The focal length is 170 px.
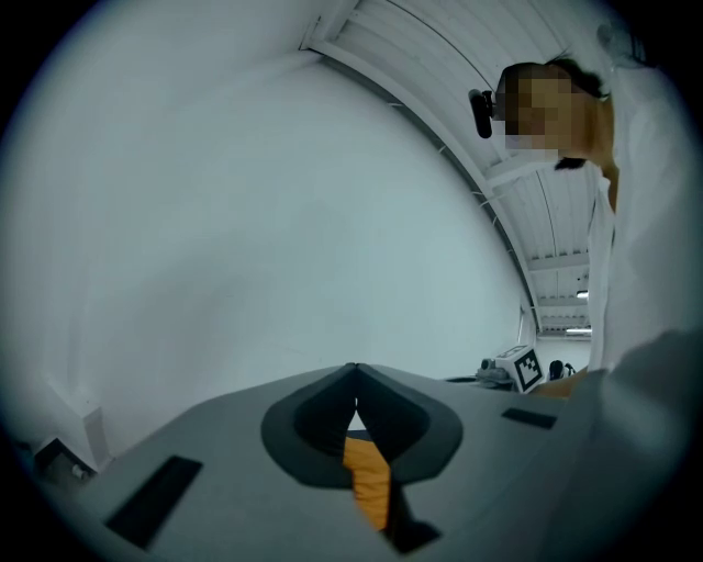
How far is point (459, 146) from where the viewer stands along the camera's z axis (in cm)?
104.6

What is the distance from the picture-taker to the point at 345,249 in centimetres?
66.0

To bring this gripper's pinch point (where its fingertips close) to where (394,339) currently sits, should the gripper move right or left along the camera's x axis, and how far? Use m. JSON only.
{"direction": "right", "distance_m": 0.189}

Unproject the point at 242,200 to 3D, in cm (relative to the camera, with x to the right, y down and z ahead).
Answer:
(-38.2, -28.0, 48.2)

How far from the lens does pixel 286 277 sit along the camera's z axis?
1.774 feet

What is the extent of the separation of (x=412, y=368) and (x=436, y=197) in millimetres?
1120

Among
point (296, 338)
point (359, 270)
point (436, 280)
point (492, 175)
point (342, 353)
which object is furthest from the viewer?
point (492, 175)

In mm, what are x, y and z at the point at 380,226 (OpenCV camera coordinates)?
(135, -256, 756)

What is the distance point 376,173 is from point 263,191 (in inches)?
22.77

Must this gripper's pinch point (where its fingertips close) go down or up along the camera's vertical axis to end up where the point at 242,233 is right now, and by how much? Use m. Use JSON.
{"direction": "up", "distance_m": 0.210}

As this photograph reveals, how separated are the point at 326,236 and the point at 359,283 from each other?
23.0 centimetres

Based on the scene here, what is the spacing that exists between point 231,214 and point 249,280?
0.774 feet

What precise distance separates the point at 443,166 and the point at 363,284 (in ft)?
4.45

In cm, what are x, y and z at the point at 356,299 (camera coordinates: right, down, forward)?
(1.7, 7.5, 65.9)

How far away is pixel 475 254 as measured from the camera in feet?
4.05

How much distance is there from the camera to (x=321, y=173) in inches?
25.21

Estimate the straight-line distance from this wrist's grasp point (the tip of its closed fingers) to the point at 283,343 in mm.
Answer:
493

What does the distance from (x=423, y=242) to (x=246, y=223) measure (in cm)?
86.7

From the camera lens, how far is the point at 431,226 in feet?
3.12

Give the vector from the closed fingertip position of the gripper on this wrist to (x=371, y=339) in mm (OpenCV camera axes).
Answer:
(75, 196, 561)

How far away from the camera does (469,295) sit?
3.643ft

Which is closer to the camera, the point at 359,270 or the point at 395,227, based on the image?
the point at 359,270

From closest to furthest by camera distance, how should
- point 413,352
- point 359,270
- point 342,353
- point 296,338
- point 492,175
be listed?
point 296,338 < point 342,353 < point 359,270 < point 413,352 < point 492,175

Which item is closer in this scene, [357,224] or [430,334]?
[357,224]

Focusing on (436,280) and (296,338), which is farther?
(436,280)

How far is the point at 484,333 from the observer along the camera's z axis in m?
1.23

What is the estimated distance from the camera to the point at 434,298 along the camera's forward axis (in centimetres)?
89.1
